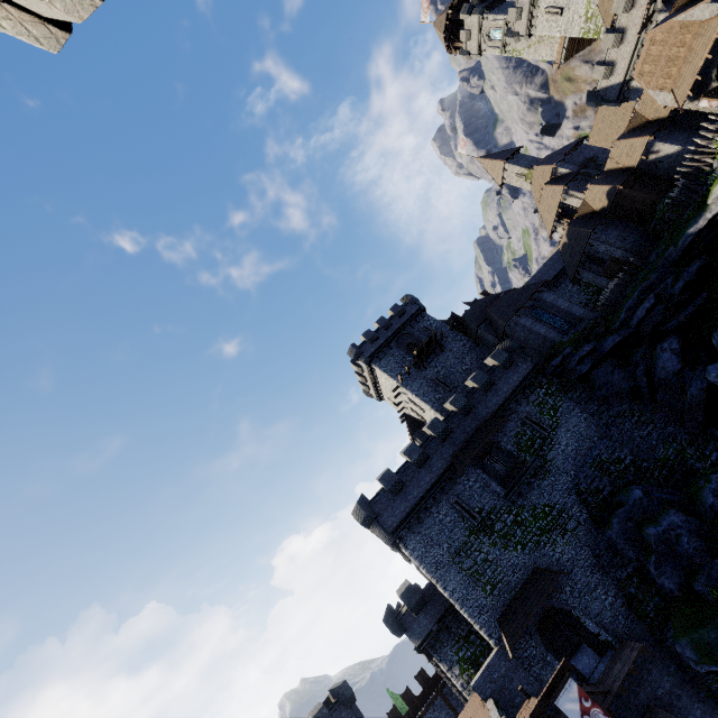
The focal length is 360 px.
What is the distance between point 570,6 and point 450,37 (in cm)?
2421

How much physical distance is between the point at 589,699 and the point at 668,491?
16367mm

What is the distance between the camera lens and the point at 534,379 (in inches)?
1260

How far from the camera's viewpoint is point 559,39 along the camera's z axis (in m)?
50.4

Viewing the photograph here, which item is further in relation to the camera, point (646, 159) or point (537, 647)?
point (646, 159)

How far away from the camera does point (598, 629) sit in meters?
22.2

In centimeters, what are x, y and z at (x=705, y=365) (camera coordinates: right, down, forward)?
(2488, 44, 2581)

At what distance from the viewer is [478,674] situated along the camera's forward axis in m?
22.6

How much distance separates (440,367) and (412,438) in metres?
9.24

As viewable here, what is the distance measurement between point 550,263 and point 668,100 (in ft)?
83.2

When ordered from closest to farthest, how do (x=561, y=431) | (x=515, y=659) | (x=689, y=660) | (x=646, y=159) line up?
(x=689, y=660)
(x=515, y=659)
(x=561, y=431)
(x=646, y=159)

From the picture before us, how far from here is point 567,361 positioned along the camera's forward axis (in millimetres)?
31219

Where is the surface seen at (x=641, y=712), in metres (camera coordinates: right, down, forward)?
(15.80, 19.83, 20.11)

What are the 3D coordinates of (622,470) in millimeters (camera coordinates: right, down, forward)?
(19294, 8186, 26328)

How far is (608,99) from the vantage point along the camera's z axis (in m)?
44.4

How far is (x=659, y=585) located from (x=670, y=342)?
16642mm

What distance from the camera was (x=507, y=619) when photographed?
23.3 meters

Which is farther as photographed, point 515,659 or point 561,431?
point 561,431

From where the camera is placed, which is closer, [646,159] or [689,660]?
[689,660]

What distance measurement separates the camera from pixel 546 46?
5191 centimetres

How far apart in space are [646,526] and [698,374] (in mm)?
11975

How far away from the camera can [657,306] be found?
1102 inches

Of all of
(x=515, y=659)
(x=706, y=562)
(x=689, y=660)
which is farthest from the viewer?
(x=515, y=659)
